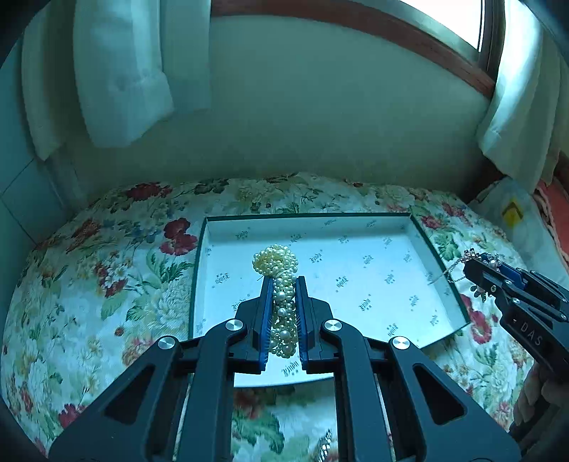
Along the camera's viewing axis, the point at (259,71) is 35 centimetres out.
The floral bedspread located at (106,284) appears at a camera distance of 22 centimetres.
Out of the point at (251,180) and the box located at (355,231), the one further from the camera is the point at (251,180).
